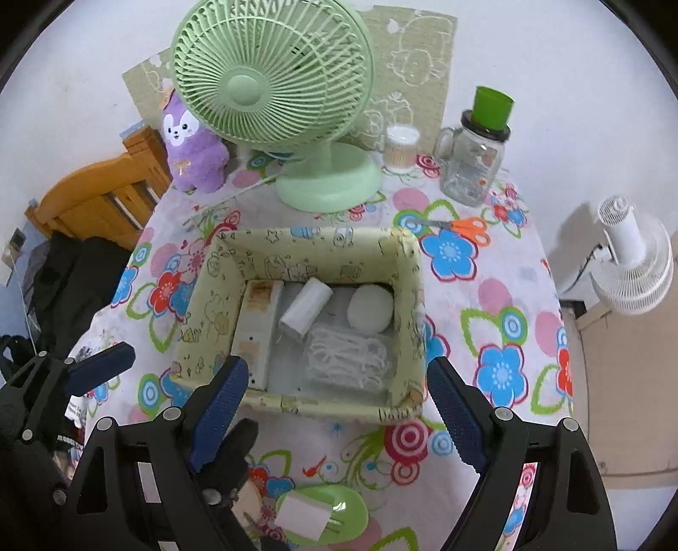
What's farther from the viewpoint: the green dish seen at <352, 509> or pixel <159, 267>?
pixel <159, 267>

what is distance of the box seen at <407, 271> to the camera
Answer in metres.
0.216 meters

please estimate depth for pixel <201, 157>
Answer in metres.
0.358 meters

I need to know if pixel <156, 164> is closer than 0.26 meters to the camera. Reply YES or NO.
NO

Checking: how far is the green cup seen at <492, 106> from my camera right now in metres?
0.215 meters

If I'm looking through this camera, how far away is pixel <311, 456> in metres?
0.224 meters

